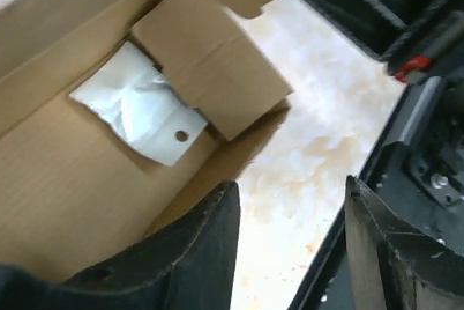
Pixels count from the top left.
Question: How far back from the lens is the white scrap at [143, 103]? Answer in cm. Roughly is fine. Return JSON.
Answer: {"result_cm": 26}

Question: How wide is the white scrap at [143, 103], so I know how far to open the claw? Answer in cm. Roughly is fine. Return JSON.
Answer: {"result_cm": 4}

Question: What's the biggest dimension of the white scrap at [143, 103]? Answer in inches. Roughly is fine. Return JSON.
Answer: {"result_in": 3}

